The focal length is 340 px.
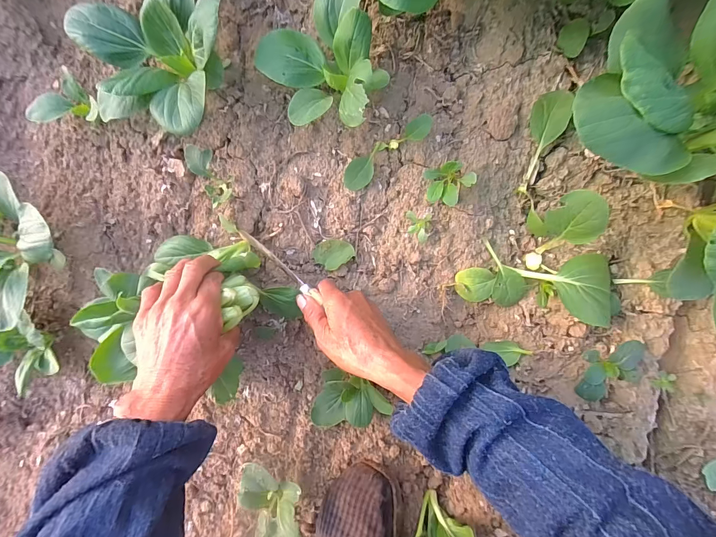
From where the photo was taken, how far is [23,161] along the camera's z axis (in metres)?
0.47

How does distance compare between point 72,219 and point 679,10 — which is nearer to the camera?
point 679,10

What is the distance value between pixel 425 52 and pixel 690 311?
0.40 meters

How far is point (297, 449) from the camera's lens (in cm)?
43.8

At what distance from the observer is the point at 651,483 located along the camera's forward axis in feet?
0.71

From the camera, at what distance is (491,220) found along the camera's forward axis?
1.279ft

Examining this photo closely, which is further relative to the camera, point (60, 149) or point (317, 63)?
point (60, 149)

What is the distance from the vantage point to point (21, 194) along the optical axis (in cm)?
47.2

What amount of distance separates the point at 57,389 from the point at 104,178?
313mm

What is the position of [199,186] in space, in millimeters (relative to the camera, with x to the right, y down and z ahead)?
(-200, -103, 434)

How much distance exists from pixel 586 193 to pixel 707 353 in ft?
0.74

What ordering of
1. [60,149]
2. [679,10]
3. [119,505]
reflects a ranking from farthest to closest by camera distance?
1. [60,149]
2. [679,10]
3. [119,505]

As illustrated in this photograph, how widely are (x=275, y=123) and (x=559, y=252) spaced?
1.200 feet

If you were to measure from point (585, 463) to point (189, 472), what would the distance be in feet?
0.94

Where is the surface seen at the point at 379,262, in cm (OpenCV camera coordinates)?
(2.5, -0.7, 41.3)

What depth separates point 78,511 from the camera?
218 mm

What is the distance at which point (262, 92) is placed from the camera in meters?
0.41

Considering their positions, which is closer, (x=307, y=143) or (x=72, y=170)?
(x=307, y=143)

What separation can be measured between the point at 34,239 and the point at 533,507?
0.53m

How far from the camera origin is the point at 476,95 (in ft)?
1.26

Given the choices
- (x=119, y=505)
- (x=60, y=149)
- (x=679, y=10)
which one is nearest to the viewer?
(x=119, y=505)

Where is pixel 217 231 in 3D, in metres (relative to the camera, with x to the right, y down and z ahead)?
(-0.178, -0.046, 0.434)

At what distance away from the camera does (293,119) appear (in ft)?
1.13
